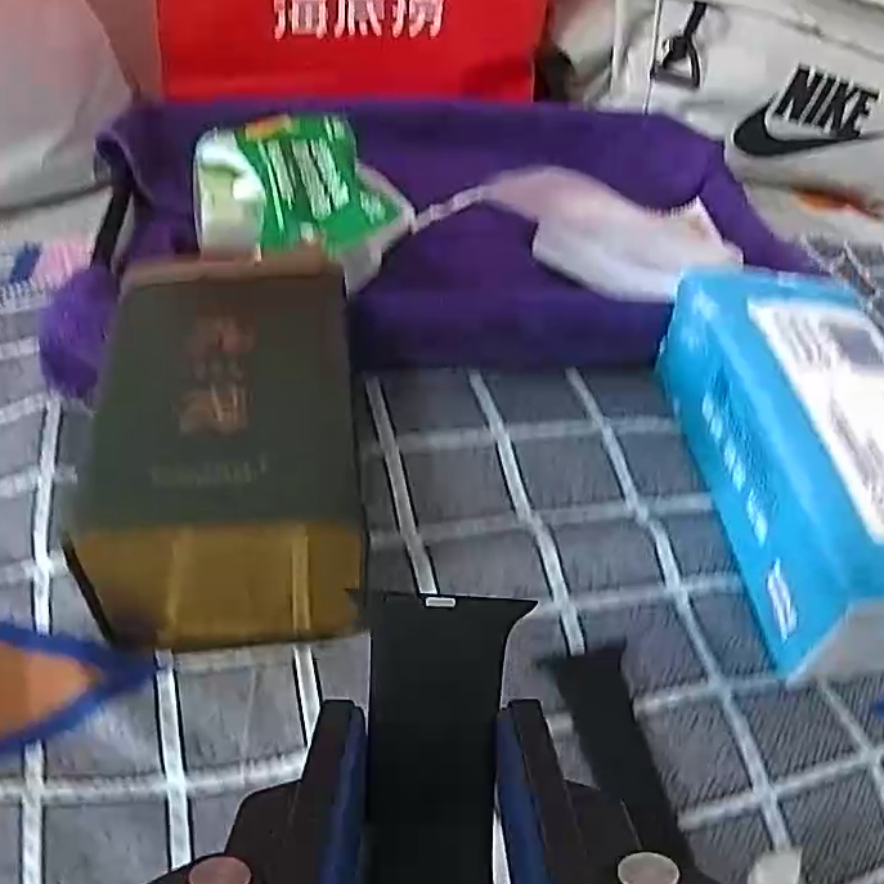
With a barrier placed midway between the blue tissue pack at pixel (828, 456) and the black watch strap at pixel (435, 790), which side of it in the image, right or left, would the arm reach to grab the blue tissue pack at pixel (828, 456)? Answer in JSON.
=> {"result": "right"}
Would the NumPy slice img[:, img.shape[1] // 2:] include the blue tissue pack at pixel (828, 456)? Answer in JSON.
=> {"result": "yes"}
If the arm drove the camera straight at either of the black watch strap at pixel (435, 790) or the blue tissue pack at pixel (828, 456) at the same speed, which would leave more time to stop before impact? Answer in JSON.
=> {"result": "the blue tissue pack"}
